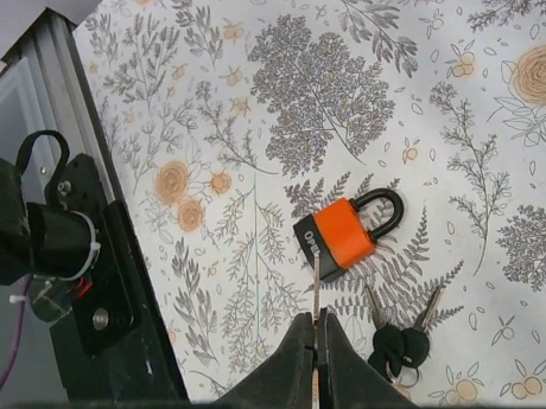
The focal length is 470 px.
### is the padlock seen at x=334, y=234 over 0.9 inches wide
Yes.

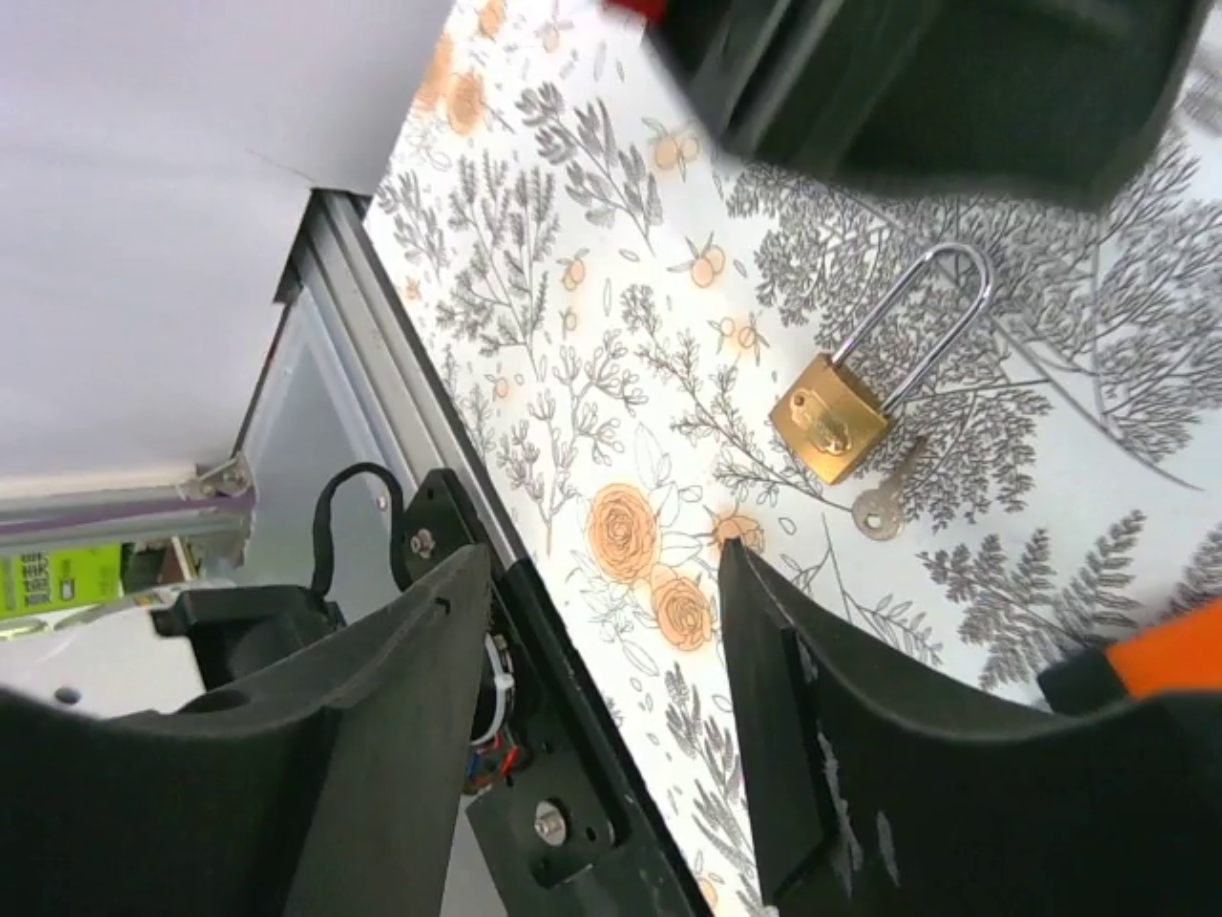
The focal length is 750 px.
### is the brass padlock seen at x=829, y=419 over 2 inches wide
No.

